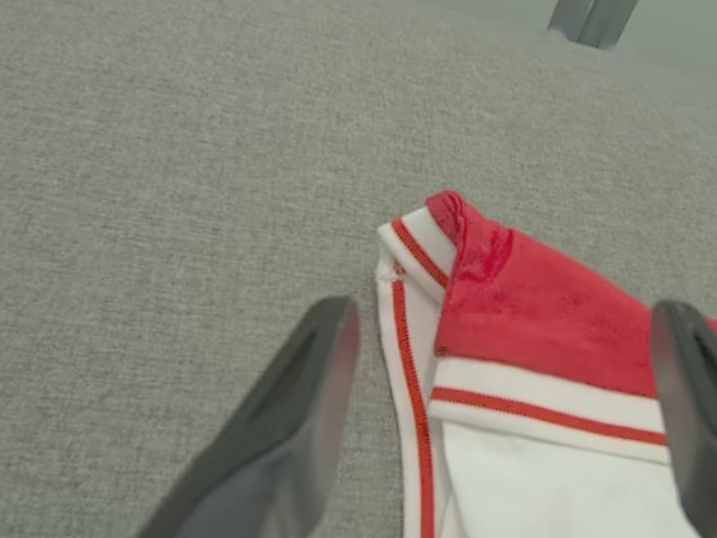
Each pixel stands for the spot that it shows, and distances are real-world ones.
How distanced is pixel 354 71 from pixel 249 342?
0.154 m

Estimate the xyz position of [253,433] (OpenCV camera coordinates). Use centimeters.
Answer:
(-1.1, 1.8, 8.2)

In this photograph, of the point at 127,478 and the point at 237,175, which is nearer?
the point at 127,478

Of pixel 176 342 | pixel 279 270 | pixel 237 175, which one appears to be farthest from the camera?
pixel 237 175

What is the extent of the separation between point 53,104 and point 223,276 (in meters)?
0.094

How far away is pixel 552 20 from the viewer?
0.703 metres

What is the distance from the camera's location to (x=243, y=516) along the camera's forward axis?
72 mm

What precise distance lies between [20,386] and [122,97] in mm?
122

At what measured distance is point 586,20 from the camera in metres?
0.703

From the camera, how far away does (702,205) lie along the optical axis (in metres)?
0.301

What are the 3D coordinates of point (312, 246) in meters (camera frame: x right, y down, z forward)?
(-0.014, -0.007, 0.239)

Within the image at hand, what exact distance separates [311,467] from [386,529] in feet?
0.346

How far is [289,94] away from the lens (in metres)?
0.295

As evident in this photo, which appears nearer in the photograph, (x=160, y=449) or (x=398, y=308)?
(x=160, y=449)

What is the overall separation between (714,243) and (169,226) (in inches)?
8.18

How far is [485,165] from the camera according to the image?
0.288m

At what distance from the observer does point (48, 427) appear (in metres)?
0.186

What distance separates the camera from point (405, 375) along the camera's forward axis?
0.207m

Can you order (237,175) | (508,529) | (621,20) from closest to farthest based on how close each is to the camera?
(508,529) → (237,175) → (621,20)

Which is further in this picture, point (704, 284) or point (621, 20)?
point (621, 20)

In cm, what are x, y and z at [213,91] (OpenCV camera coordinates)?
(-5.3, -6.7, 28.7)

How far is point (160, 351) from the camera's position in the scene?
0.671ft

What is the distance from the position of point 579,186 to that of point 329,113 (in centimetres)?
10.4
